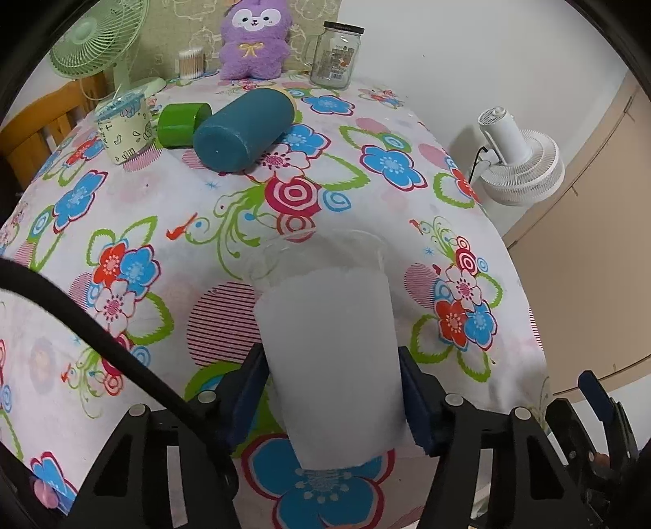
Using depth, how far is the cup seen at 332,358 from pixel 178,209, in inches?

7

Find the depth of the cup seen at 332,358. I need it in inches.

3

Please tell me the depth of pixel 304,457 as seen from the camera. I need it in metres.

0.09

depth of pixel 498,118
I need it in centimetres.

40

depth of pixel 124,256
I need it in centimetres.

15

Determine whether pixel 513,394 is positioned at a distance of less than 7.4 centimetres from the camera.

No

